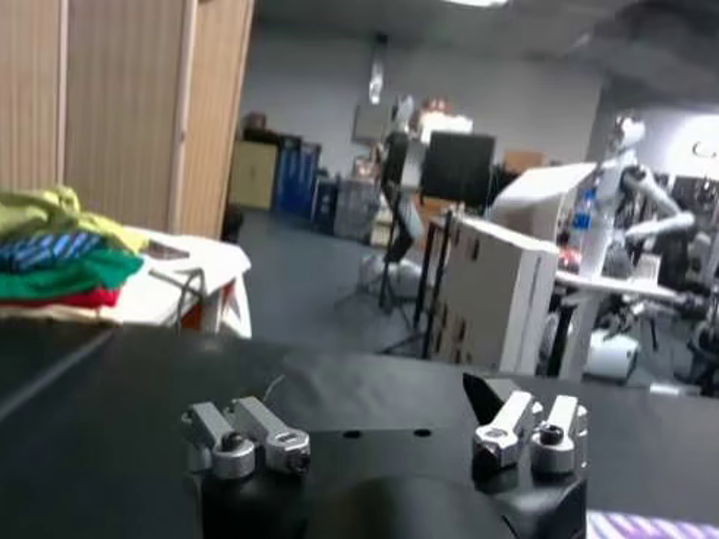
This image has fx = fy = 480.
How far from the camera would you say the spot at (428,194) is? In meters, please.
2.318 m
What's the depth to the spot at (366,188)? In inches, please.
239.8 in
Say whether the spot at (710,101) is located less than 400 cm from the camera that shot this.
no
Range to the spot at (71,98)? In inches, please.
76.8 in
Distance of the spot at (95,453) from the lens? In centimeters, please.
36.8 cm
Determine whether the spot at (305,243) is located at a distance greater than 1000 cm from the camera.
no
